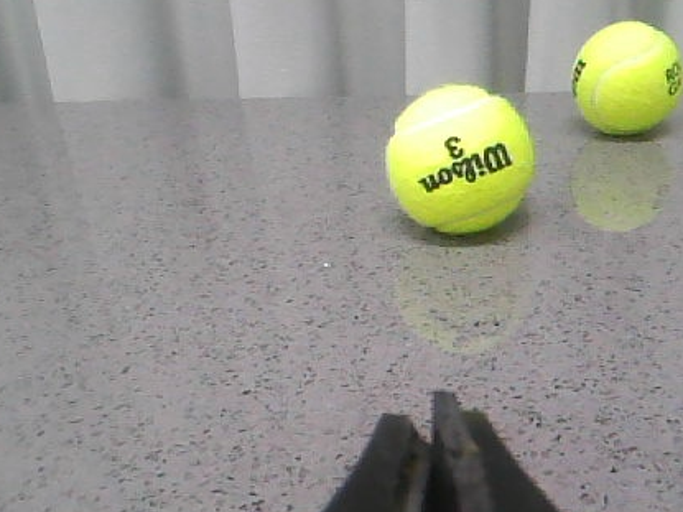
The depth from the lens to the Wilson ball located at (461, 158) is 36 centimetres.
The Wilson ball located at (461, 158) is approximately 7 centimetres in width.
